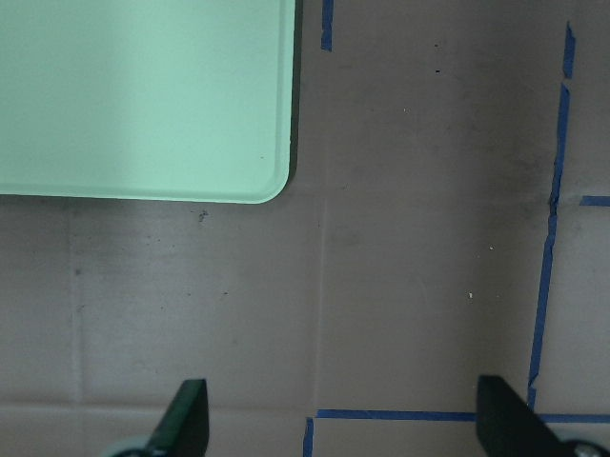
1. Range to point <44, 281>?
44 centimeters from the camera.
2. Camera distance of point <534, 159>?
Around 44 centimeters.
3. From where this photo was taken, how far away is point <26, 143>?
42 centimeters.
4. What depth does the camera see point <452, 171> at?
I'd estimate 44 centimeters.
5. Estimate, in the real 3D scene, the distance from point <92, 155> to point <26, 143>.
Close to 6 centimeters.
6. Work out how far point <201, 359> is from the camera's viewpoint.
That's 46 centimeters.
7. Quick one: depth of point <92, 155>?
42 centimeters or so.
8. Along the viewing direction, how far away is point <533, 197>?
I'd estimate 44 centimeters.
